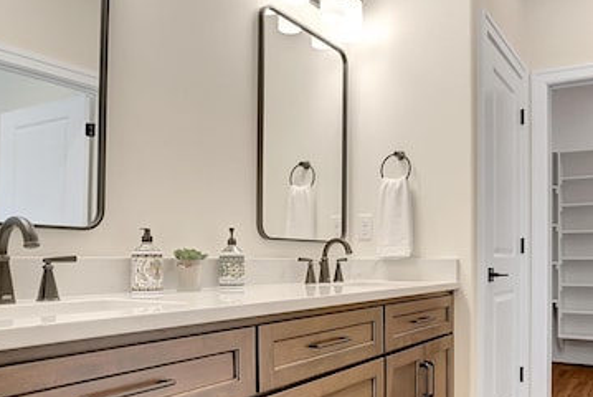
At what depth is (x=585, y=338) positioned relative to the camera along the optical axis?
4.65m

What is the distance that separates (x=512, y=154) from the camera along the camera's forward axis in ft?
9.78

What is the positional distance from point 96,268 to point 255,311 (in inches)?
22.2

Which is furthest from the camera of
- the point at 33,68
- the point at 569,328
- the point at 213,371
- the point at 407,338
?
the point at 569,328

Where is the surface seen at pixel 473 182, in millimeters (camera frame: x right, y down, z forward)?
(776, -67, 2342)

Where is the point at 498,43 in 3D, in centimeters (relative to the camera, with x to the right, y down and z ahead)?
(100, -76, 270)

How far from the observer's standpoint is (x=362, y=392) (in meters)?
1.65

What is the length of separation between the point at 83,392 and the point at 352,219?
1864mm

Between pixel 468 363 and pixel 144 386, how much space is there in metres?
1.66

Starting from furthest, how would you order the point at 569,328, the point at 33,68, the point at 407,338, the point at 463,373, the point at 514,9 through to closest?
1. the point at 569,328
2. the point at 514,9
3. the point at 463,373
4. the point at 407,338
5. the point at 33,68

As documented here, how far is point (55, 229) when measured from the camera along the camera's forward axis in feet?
5.06

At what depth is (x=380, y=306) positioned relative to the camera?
5.80 feet

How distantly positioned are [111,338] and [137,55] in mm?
1061

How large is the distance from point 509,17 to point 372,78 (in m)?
0.96

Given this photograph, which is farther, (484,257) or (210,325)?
(484,257)

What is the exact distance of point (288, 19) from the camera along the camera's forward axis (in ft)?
7.88

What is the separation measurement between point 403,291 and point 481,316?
0.69 m

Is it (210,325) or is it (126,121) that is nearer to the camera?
(210,325)

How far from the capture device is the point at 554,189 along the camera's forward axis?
502 cm

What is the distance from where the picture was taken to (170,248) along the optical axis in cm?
182

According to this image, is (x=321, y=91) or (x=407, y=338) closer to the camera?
(x=407, y=338)

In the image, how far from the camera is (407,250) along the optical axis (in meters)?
2.36

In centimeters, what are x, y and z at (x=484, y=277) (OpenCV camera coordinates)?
(86, 36, 239)
